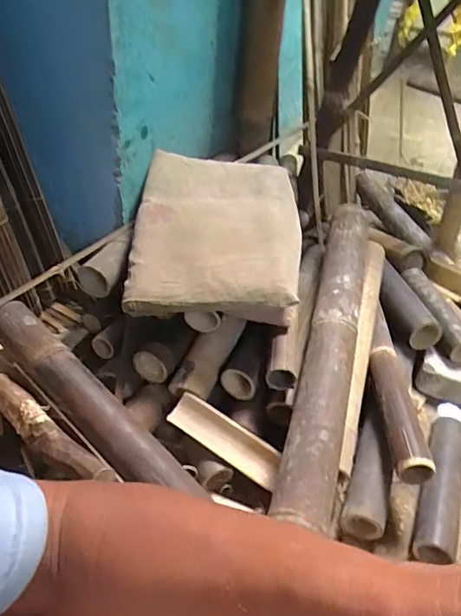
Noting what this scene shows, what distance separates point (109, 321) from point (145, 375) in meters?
0.153

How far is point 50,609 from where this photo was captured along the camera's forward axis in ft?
0.837

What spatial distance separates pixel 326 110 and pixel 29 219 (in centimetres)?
72.8

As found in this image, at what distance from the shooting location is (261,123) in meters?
1.278

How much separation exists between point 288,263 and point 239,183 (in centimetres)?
24.6

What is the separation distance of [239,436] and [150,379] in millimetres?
194

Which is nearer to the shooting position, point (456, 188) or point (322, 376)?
point (322, 376)

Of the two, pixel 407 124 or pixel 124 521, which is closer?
pixel 124 521

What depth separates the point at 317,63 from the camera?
47.24 inches

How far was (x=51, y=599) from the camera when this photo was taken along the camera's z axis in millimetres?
254

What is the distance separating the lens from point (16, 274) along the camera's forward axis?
97.8 cm

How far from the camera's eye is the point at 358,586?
189 mm

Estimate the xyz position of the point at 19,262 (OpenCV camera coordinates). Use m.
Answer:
(-0.412, -0.089, 0.958)

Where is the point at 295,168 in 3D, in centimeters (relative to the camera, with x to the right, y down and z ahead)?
(18.6, -40.1, 141.8)

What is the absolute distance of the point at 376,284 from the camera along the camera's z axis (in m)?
1.017

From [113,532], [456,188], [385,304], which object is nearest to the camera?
[113,532]

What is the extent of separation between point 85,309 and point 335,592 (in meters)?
0.887

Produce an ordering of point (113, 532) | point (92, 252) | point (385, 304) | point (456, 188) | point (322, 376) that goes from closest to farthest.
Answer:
point (113, 532) < point (322, 376) < point (92, 252) < point (385, 304) < point (456, 188)

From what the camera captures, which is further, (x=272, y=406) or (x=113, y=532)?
(x=272, y=406)

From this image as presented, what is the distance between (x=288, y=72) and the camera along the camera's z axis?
1737 mm

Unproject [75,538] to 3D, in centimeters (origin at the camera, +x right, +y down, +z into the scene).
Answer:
(-8.2, 12.2, 26.0)

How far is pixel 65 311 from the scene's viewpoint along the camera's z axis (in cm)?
102.6

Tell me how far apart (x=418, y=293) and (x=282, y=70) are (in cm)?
105.9
